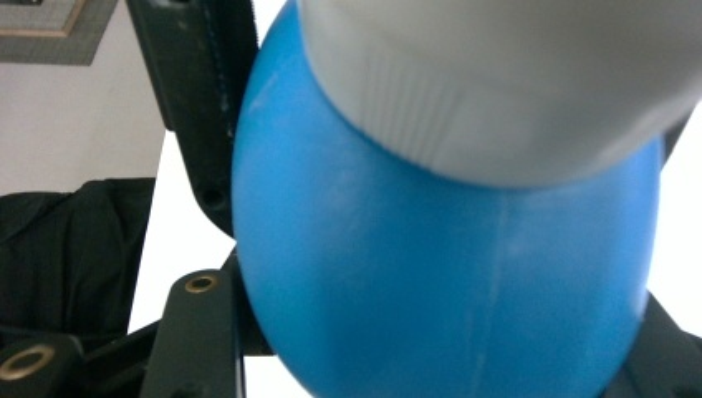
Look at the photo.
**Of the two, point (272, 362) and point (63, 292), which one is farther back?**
point (63, 292)

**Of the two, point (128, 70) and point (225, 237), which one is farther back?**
point (128, 70)

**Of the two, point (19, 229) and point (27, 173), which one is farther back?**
point (27, 173)

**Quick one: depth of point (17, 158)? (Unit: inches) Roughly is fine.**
37 inches

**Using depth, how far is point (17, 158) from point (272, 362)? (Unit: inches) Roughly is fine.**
44 inches

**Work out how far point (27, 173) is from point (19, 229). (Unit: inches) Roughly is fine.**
32 inches

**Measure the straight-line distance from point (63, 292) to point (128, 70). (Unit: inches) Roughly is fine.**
38 inches

